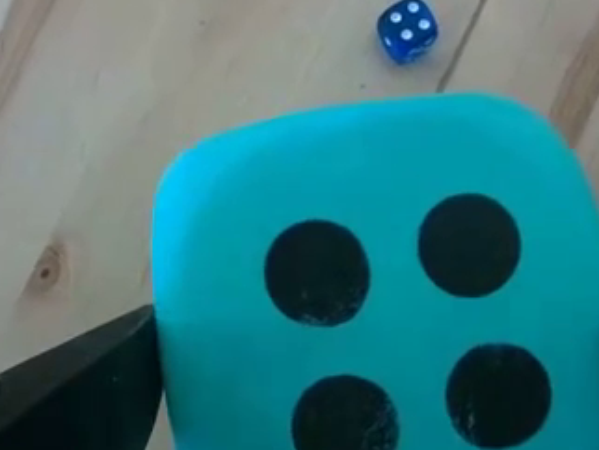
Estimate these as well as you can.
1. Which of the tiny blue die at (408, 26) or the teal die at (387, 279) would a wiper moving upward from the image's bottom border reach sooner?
the teal die
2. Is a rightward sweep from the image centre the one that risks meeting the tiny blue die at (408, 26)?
yes
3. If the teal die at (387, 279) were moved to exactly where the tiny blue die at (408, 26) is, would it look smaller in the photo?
yes
